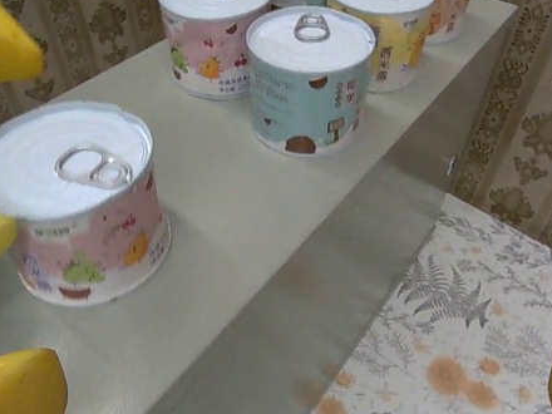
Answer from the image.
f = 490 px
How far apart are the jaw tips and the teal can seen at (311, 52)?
roughly 21.7 cm
